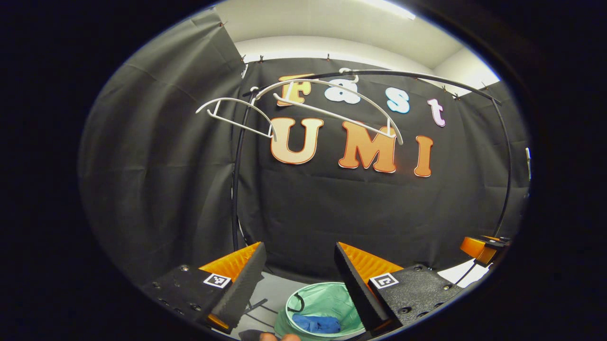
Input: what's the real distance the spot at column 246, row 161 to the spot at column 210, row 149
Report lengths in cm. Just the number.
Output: 28.4
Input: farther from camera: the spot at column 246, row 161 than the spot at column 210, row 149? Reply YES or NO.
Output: YES
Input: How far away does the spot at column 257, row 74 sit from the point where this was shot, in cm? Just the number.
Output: 97.2
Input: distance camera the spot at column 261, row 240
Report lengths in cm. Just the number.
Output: 103.6
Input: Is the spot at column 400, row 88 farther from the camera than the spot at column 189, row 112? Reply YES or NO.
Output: YES
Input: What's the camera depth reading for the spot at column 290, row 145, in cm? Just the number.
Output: 91.2
